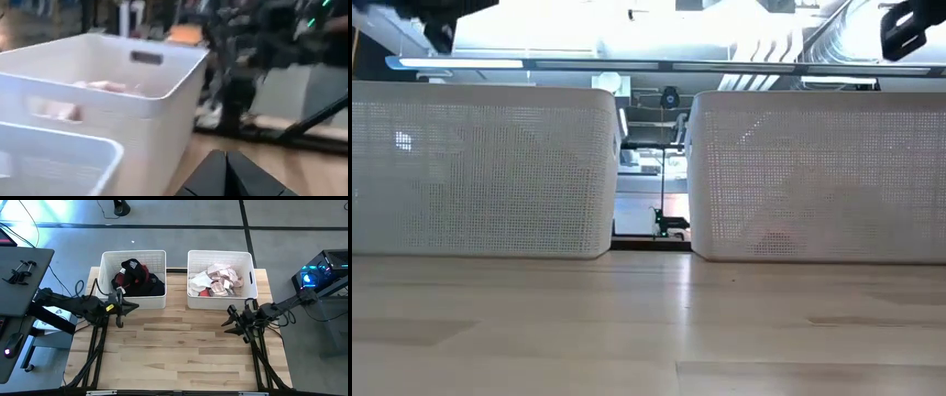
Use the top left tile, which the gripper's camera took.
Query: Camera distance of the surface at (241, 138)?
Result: The depth of the surface at (241, 138) is 748 millimetres.
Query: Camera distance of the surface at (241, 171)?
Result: The depth of the surface at (241, 171) is 83 millimetres.
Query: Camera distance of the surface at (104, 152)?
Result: The depth of the surface at (104, 152) is 250 millimetres.
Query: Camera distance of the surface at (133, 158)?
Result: The depth of the surface at (133, 158) is 394 millimetres.
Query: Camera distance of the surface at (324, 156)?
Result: The depth of the surface at (324, 156) is 687 millimetres.
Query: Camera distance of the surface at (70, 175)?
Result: The depth of the surface at (70, 175) is 263 millimetres.
